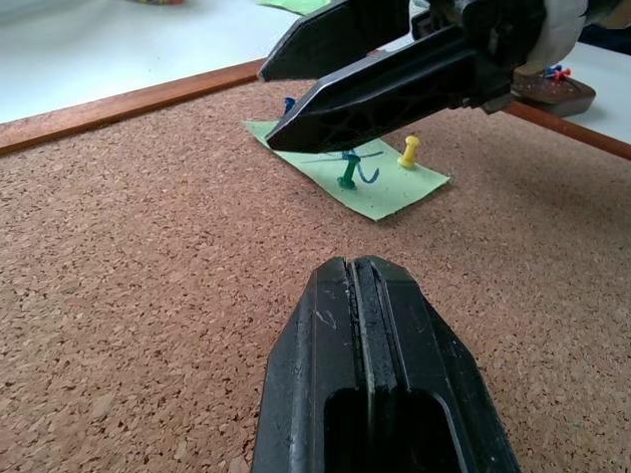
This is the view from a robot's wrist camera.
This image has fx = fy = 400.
Of the dark reddish tray at pixel (559, 92) and the spot at pixel (211, 459), the camera is farther from the dark reddish tray at pixel (559, 92).
The vector from the spot at pixel (614, 195) to the dark reddish tray at pixel (559, 92) has a length of 12.2 cm.
The camera is separated from the spot at pixel (575, 177) by 19.5 cm.
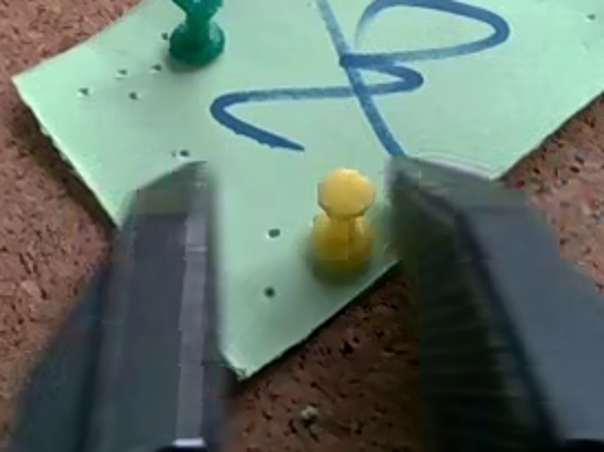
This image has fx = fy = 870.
The vector from the green note at pixel (373, 73) to the spot at pixel (60, 300) has a length of 5.1 cm.
The camera is separated from the spot at pixel (311, 135) by 11.3 cm.
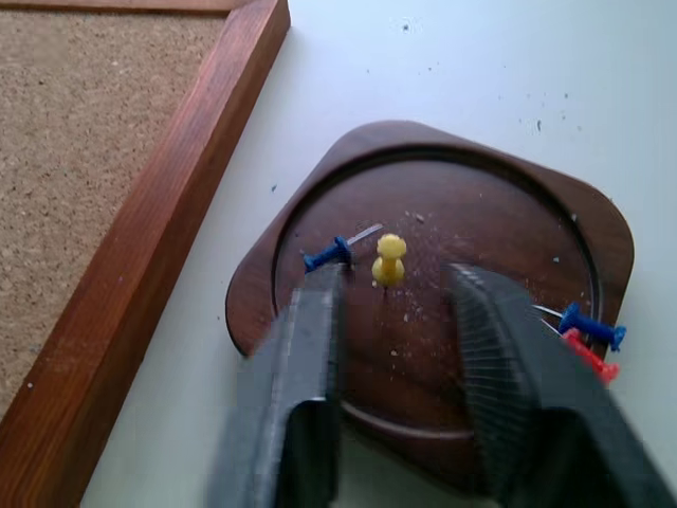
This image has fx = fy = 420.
The vector from the spot at pixel (390, 193) to the spot at pixel (566, 304) has a length of 5.2 cm.
The camera is separated from the blue pushpin at pixel (331, 254) by 10.7 cm.
